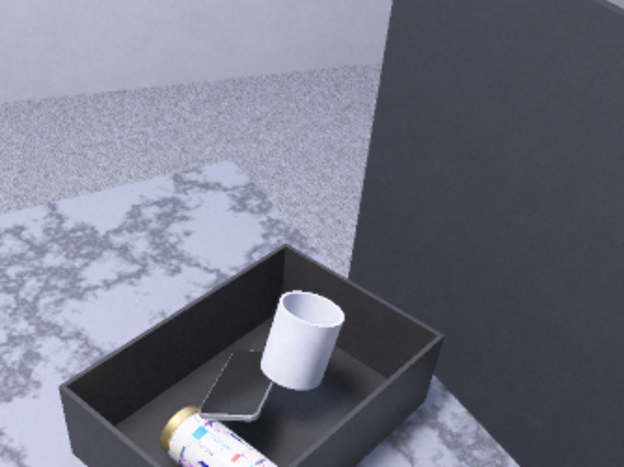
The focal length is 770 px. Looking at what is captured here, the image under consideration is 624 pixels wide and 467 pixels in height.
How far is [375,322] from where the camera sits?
100.6cm

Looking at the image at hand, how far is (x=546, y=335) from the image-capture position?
1.321m

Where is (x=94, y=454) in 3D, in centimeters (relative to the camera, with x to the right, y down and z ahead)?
(-25.0, 25.2, 84.1)

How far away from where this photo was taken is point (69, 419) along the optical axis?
84.1cm

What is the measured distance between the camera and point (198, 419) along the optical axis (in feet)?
2.816

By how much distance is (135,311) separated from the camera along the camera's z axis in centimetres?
110.3

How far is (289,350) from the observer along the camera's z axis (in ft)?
2.910

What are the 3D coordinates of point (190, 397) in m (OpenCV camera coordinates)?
(-0.158, 0.212, 0.975)

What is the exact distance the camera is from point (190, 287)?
3.799 ft

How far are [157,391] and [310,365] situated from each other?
21.5 centimetres

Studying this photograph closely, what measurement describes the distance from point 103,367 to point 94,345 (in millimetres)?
193

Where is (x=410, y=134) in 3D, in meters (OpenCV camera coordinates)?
(0.185, -0.182, 1.525)

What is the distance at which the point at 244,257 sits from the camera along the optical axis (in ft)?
4.031

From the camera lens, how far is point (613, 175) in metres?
1.142
